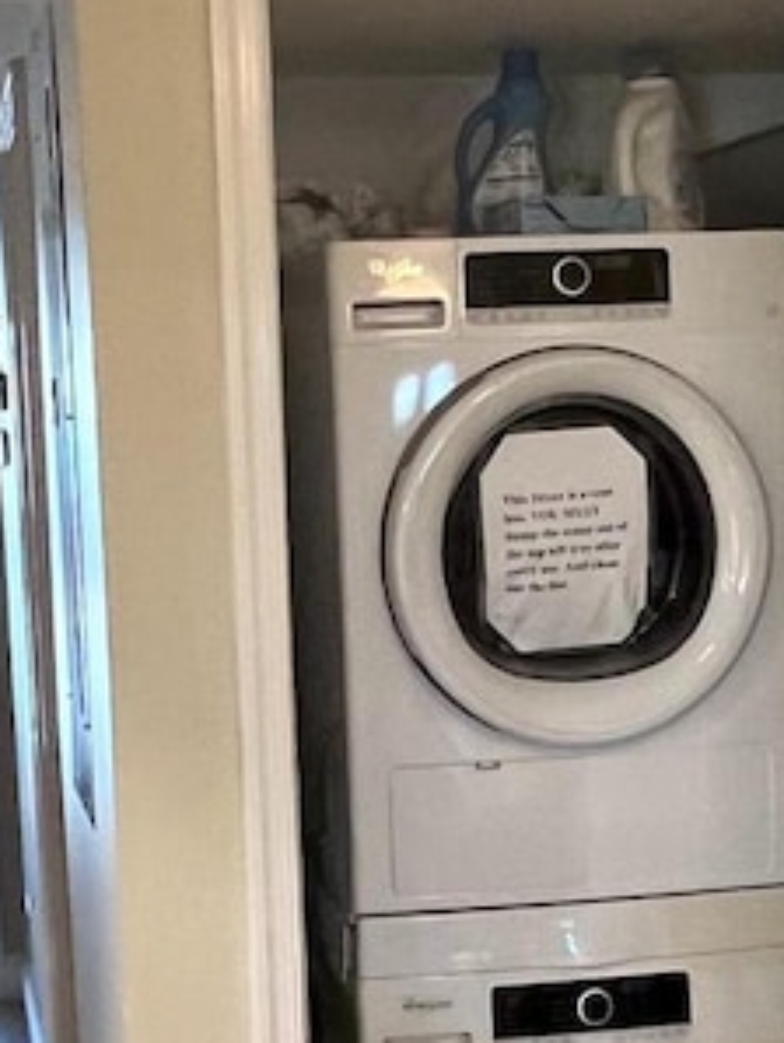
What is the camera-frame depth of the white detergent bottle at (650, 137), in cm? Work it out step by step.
Edges: (648, 61), (665, 233)
Real size parallel to the image plane: about 20.9 cm
Size in the image = sqrt((665 - 648)^2 + (233 - 61)^2) = 173 px
Focal length: about 2190 px
Depth = focal length * real size / size in the image = 2190 * 20.9 / 173 = 264.6 cm
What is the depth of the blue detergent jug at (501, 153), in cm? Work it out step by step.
Edges: (508, 48), (508, 235)
Real size parallel to the image plane: about 22.8 cm
Size in the image = 235 - 48 = 187 px
Depth = focal length * real size / size in the image = 2190 * 22.8 / 187 = 267.0 cm
